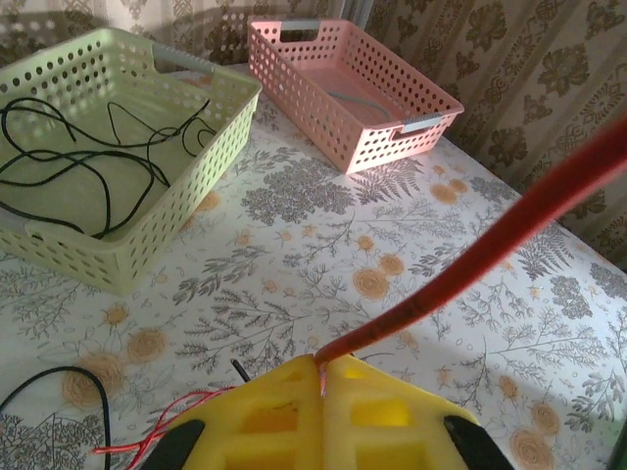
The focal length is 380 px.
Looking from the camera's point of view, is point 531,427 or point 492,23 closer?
point 531,427

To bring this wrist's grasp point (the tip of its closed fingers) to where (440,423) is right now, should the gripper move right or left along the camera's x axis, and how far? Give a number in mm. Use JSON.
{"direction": "right", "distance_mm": 18}

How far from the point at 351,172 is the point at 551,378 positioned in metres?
0.327

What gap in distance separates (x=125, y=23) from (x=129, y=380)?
0.482 metres

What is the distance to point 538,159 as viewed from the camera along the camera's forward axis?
621mm

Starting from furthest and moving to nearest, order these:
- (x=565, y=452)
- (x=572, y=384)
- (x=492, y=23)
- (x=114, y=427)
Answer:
(x=492, y=23)
(x=572, y=384)
(x=565, y=452)
(x=114, y=427)

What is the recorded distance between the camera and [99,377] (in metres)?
0.280

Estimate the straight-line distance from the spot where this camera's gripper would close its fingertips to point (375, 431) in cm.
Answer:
3.4

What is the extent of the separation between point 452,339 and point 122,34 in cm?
51.2

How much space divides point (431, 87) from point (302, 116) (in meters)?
0.210

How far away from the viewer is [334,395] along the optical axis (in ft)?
0.233

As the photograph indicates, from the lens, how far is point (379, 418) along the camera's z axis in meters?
0.073

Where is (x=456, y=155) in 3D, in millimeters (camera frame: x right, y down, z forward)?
(229, -133, 627)

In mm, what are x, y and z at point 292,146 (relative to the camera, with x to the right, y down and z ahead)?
(-34, -124, 531)

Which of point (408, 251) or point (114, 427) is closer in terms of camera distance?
point (114, 427)

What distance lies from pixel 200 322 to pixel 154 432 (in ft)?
0.296

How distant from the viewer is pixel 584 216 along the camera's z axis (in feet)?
1.969

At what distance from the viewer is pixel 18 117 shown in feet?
1.258

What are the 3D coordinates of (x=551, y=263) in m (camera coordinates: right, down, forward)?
(0.310, 0.037, 0.501)

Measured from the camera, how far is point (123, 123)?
0.467 metres

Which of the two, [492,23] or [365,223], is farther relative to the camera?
[492,23]

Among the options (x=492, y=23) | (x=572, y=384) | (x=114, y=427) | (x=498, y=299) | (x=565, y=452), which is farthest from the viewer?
(x=492, y=23)

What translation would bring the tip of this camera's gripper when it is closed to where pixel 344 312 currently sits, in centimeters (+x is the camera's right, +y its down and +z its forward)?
(2.5, 4.1, 27.7)

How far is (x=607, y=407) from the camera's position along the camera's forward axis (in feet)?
1.223

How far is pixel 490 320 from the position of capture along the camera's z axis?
0.410 m

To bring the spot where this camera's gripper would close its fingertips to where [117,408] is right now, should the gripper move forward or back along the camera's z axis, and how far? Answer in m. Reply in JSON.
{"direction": "forward", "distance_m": 0.176}

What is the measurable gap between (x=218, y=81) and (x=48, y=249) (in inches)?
10.82
